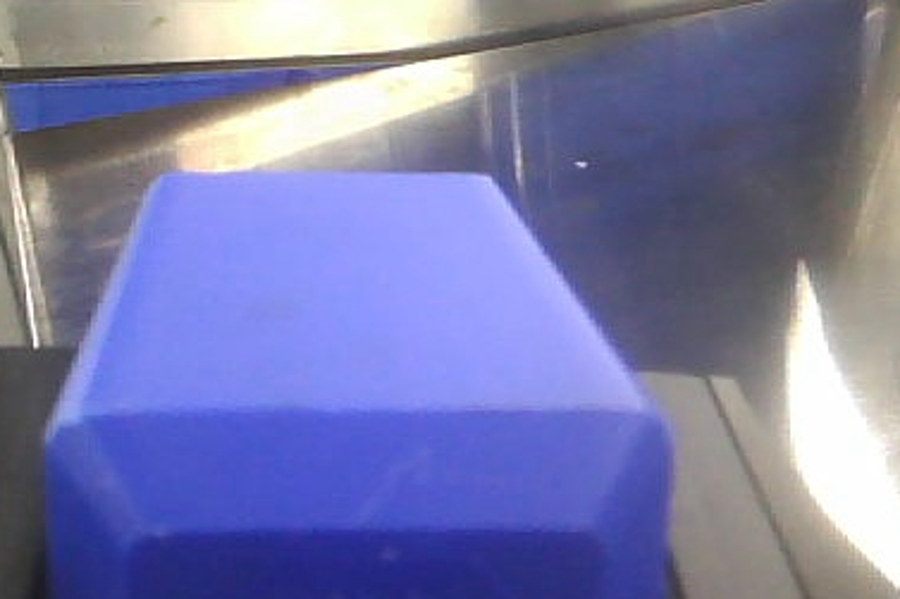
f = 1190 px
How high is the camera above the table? About 0.327 m.
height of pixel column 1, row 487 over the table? About 0.250 m.
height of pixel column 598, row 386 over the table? About 0.266 m.
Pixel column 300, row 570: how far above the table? About 0.263 m.
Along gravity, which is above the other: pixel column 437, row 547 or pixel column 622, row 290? Pixel column 437, row 547.
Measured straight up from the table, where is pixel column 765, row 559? About 0.252 m.
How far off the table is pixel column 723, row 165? About 0.000 m.
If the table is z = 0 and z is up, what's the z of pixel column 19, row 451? About 0.249 m.
